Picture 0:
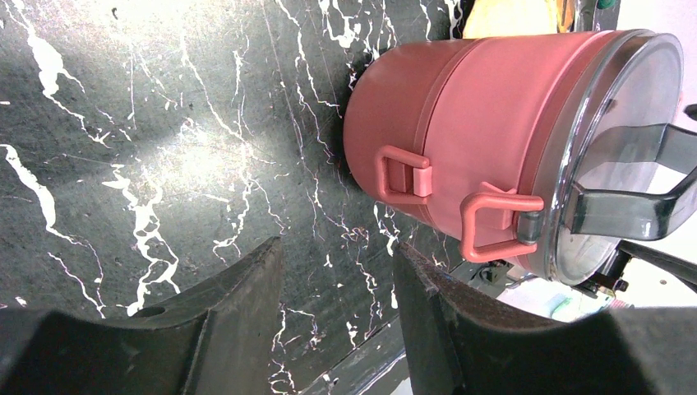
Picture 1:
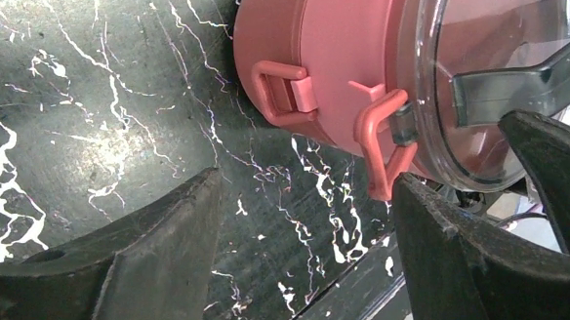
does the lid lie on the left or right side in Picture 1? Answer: Right
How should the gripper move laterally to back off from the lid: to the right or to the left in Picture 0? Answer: Left
